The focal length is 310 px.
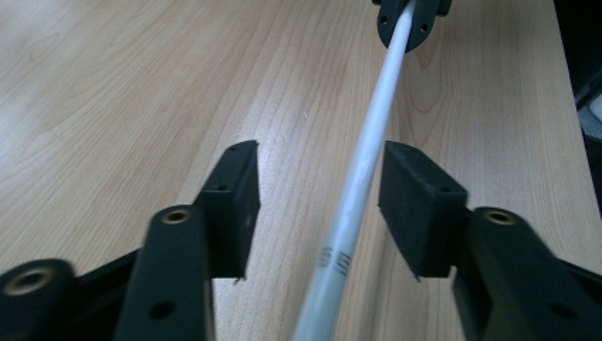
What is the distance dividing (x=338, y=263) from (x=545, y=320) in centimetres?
4.4

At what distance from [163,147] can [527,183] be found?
0.218 meters

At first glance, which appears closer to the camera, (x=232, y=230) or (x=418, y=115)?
(x=232, y=230)

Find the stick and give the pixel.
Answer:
(369, 152)

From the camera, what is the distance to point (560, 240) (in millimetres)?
161

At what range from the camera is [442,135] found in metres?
0.195

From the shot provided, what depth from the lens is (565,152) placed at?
0.188m

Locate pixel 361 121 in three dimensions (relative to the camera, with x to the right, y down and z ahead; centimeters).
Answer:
(3.9, -3.2, 20.0)

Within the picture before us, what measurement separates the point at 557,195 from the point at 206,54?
0.245 meters

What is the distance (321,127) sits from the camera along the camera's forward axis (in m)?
0.198

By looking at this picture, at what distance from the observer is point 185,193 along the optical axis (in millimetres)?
175

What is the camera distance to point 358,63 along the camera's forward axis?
0.741 feet

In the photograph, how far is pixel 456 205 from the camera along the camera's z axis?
72mm

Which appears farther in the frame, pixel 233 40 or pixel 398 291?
pixel 233 40

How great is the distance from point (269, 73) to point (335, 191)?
0.335ft

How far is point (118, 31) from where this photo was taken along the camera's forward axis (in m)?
0.243

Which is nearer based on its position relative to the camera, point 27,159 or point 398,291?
point 398,291

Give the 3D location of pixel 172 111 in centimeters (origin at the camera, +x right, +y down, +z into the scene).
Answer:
(-8.5, -3.9, 20.3)
